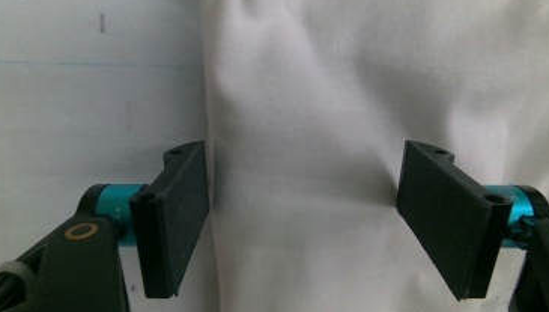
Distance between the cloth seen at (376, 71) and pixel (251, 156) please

4.8 centimeters.

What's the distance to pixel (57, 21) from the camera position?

9.3 centimeters.

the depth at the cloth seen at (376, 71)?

10.3 centimeters.

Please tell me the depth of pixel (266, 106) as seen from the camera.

9.1 centimeters.

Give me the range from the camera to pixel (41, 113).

9.5 centimeters.

